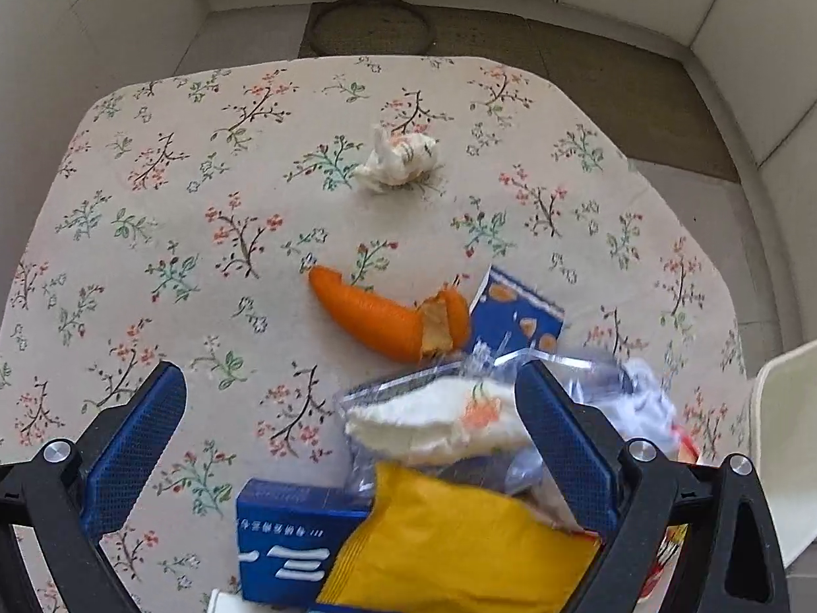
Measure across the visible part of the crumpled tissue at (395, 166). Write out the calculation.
Real size ≈ 3.3 cm
Endpoints: (392, 187), (400, 134)
Size in pixels = √((400 − 392)² + (187 − 134)²) = 54 px
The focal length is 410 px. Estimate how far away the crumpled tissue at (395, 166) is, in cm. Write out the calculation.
Distance = focal length × real size ÷ size in pixels = 410 × 3.3 ÷ 54 = 25.1 cm
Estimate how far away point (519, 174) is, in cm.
27.0
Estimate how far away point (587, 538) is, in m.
0.13
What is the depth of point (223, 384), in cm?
22.1
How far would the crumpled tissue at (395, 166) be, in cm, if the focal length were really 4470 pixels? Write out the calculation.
Distance = focal length × real size ÷ size in pixels = 4470 × 3.3 ÷ 54 = 273.2 cm
